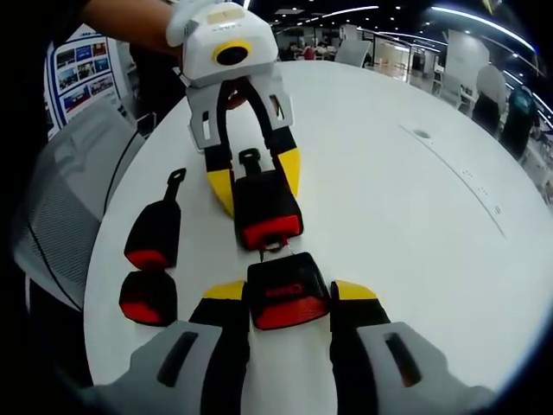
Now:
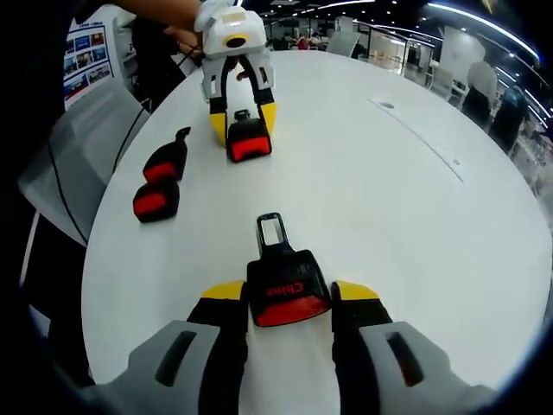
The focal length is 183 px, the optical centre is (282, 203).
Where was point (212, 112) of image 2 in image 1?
[209, 169]
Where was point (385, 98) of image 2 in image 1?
[414, 121]
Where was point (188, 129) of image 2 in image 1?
[183, 172]
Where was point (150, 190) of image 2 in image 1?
[136, 296]
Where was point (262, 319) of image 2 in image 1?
on the gripper
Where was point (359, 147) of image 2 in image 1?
[408, 212]
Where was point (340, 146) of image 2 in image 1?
[388, 213]
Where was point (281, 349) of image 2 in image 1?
moved
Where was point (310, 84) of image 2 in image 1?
[330, 104]
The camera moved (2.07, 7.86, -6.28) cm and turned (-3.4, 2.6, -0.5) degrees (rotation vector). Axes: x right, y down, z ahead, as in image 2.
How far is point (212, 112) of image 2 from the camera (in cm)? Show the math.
Match in image 1: (209, 169)
Lens distortion: too large to triangulate
Depth ≈ 20.5 cm
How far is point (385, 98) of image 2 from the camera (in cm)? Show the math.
Match in image 1: (414, 121)
Lens distortion: too large to triangulate
Depth ≈ 39.2 cm
